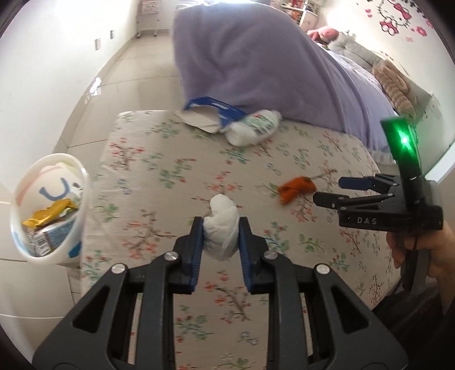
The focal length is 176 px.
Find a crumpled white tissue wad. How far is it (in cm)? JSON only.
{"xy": [220, 224], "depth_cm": 10.6}
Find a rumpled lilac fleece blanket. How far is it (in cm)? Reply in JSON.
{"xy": [255, 62], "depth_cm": 25.0}
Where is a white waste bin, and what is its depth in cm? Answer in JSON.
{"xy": [76, 182], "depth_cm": 22.8}
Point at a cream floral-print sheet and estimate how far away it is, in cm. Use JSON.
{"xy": [159, 182], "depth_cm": 20.2}
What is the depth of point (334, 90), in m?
0.276
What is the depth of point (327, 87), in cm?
27.2
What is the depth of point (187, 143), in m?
0.244
